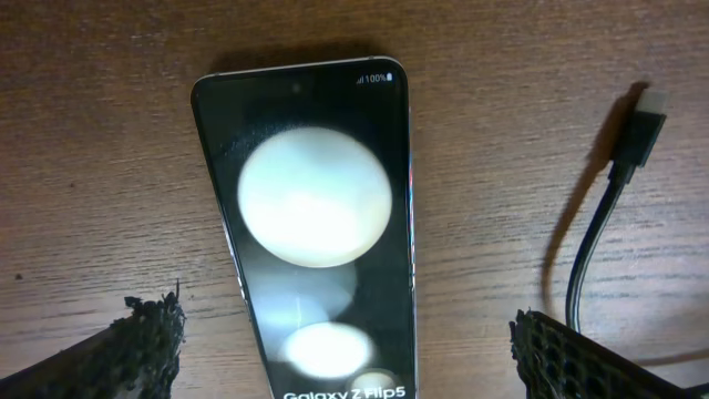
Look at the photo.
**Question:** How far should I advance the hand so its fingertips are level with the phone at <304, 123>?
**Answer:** Looks like 4.7 cm.

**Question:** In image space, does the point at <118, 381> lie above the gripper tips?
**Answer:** No.

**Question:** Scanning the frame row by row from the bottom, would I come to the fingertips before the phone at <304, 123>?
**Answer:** Yes.

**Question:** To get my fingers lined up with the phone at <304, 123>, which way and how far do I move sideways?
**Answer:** Estimate: 1.6 cm left.

